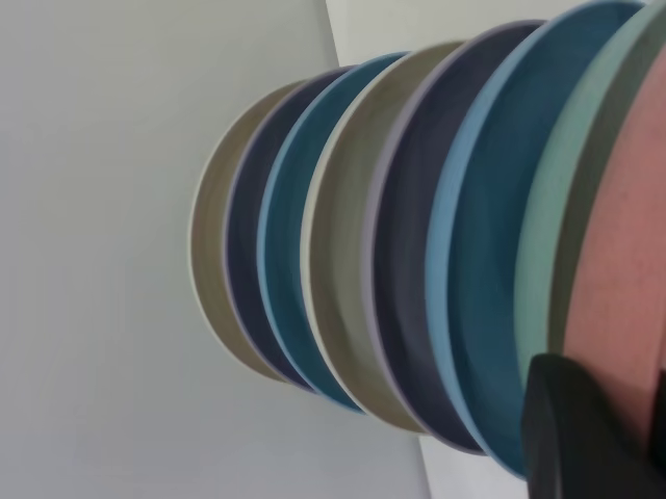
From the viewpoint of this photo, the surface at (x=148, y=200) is forty-five centimetres away.
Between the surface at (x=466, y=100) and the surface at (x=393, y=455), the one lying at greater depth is the surface at (x=393, y=455).
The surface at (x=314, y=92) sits thirty-five centimetres from the camera.
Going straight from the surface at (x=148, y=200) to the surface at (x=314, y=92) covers seventeen centimetres.
